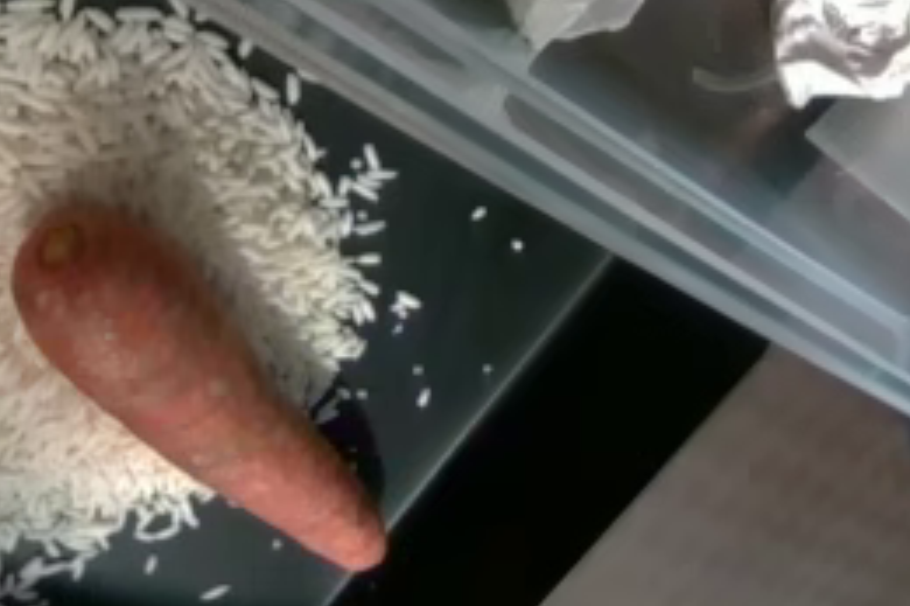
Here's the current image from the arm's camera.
Width-wise, the carrot comes in at 2.3 cm.
